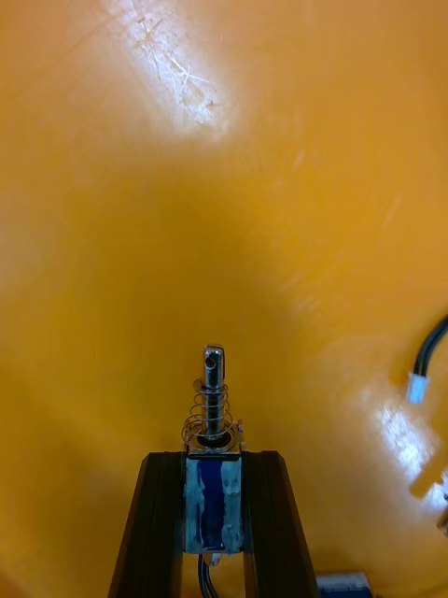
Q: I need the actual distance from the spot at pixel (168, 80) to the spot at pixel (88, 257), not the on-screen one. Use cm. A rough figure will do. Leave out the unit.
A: 5
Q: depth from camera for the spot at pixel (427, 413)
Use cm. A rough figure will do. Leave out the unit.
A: 12
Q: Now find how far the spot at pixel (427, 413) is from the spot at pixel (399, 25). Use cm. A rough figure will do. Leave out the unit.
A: 11
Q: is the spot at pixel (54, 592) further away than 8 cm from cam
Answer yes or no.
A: Yes.
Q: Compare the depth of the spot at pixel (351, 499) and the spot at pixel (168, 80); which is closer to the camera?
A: spot at pixel (168, 80)
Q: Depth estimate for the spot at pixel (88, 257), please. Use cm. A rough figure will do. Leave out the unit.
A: 10
